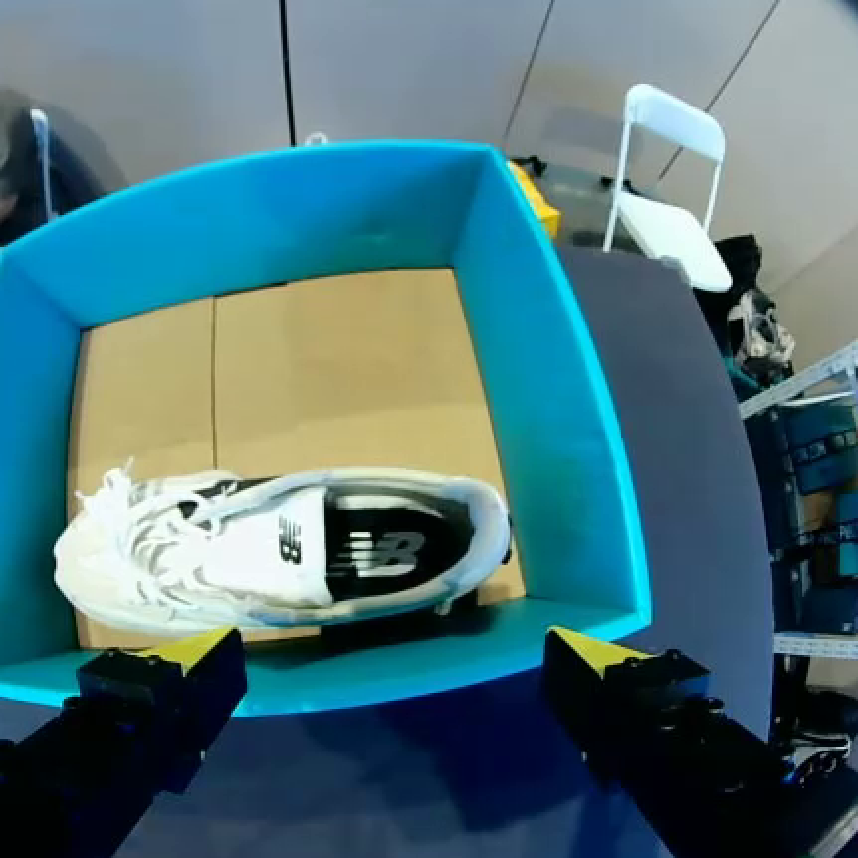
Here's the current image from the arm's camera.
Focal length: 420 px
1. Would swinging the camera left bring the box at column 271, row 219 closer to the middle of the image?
Yes.
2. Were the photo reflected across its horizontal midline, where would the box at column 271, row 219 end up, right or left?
Left.
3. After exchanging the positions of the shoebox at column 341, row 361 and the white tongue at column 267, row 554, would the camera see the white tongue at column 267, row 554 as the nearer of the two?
No.
